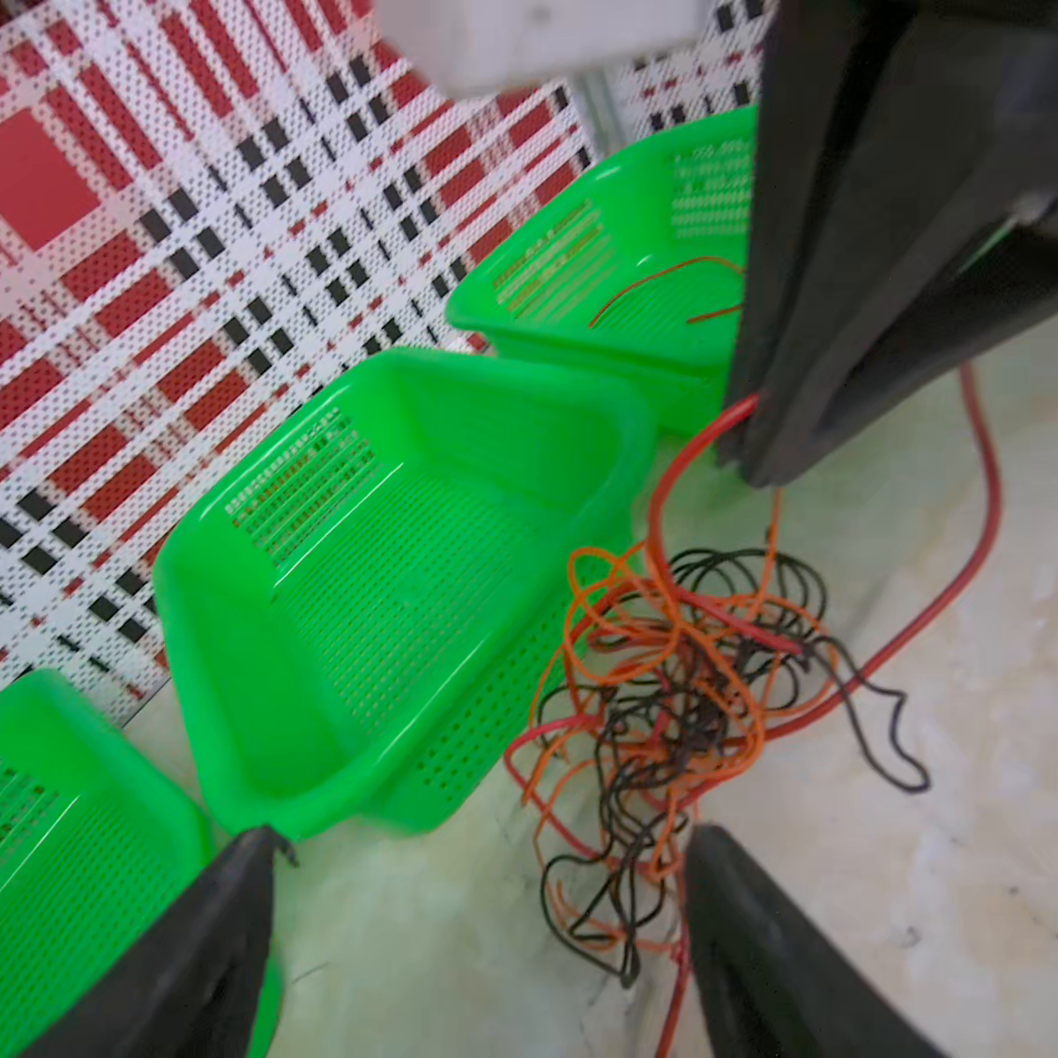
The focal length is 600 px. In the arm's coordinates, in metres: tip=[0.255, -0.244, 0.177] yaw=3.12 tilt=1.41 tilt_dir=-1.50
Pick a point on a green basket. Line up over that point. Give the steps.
Green basket: at (363, 570)
Spot straight below the gripper: below the image
Error right in the image ≈ -0.193 m
Error up in the image ≈ 0.320 m
Image right, in the arm's axes = (cos(yaw), sin(yaw)) = (cos(3.12), sin(3.12)) = (-1.000, 0.022)
Image up, in the arm's axes = (-sin(yaw), cos(yaw)) = (-0.022, -1.000)
Move = error right · image right + error up · image up = -0.193 · (-1.000, 0.022) + 0.320 · (-0.022, -1.000) = (0.186, -0.324) m
Target = tip + move = (0.255, -0.244) + (0.186, -0.324) = (0.441, -0.568) m
Distance to move = √(0.186² + (-0.324)²) = 0.374 m
Lined up before moving (within 0.02 m)? 0.374 ≥ 0.02, so no
